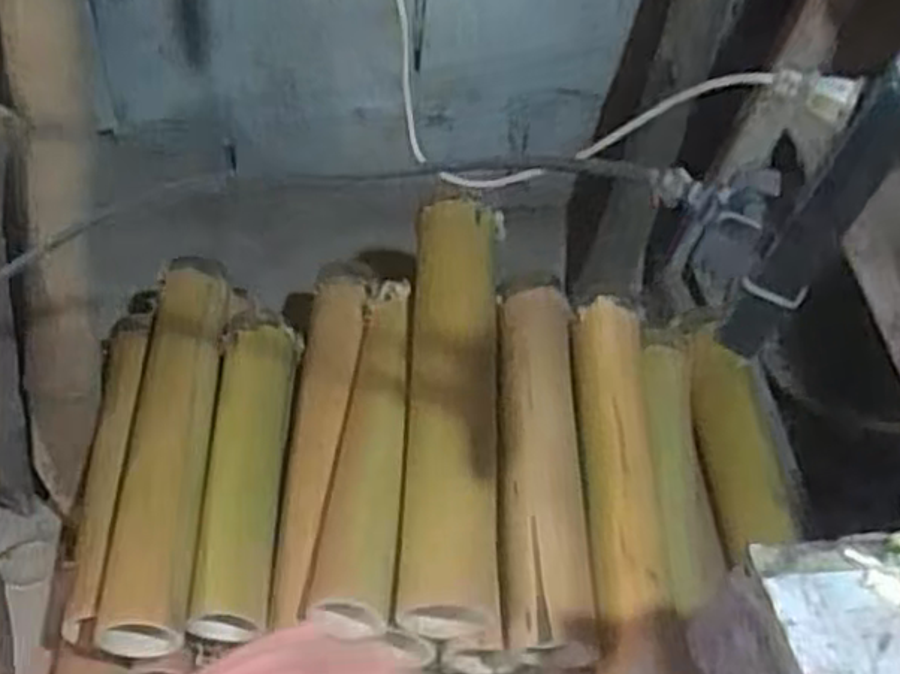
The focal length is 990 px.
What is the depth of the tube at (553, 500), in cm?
89.6
